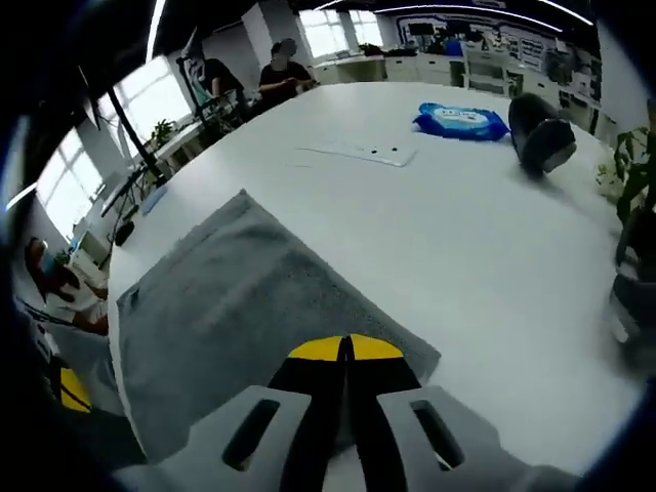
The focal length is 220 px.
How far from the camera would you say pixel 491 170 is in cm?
24.6

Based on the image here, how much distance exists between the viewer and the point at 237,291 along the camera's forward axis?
8.19 inches

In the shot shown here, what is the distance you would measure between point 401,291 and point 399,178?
0.523 feet

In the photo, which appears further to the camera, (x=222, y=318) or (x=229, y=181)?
(x=229, y=181)

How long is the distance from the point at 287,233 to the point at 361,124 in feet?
1.036

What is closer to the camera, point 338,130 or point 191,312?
point 191,312

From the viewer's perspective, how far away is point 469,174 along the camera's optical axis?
0.249 meters

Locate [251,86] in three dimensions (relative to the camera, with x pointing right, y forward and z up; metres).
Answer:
(-1.845, 3.449, 3.198)

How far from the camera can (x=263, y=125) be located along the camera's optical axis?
0.620 meters

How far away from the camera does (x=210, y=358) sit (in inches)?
6.37

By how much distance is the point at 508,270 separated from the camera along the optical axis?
6.17 inches

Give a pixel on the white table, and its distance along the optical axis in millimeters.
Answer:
(431, 236), 203 millimeters

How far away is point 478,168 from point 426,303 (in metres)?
0.221

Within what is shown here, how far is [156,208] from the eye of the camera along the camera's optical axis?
1.500 ft

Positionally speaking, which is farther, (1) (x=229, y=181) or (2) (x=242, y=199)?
(1) (x=229, y=181)

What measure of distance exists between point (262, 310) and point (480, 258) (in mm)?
212

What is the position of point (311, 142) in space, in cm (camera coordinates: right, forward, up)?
(-5.8, 40.9, 19.5)

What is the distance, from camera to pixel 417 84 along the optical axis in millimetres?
622
